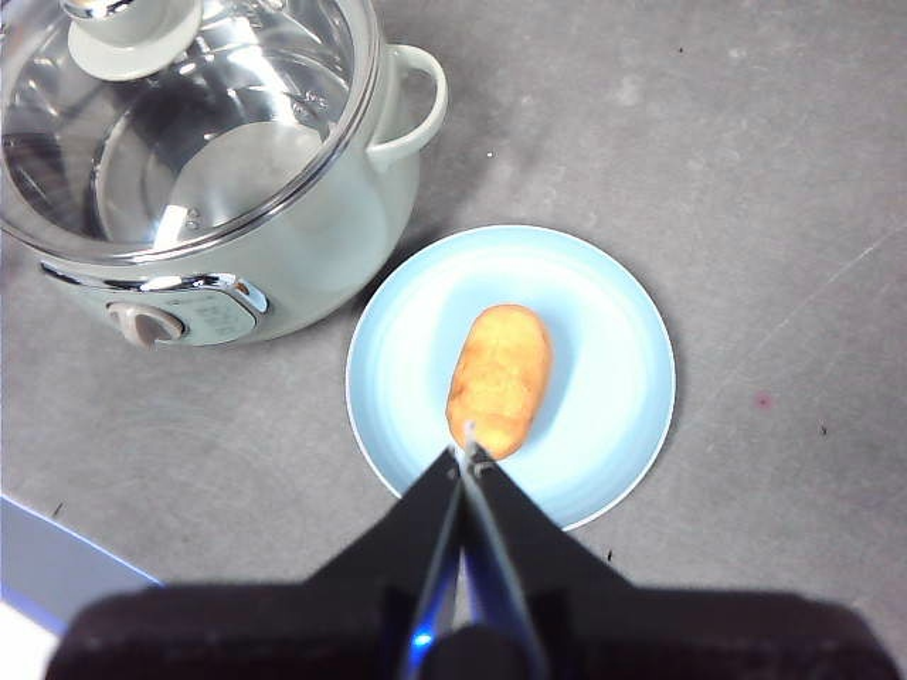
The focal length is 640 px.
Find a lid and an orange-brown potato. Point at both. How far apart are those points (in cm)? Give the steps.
Lid: pixel (156, 133), depth ≈ 44.9 cm
Orange-brown potato: pixel (499, 383), depth ≈ 35.5 cm
Gap across the image ≈ 28.9 cm
Depth gap = 44.9 - 35.5 = 9.4 cm
Distance = √(gap across the image² + depth gap²) = √(28.9² + 9.4²) = 30.4 cm
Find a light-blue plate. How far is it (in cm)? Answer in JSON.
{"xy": [600, 428], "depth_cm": 39.5}
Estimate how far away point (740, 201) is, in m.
0.44
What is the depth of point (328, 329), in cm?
44.0
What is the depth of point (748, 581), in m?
0.36
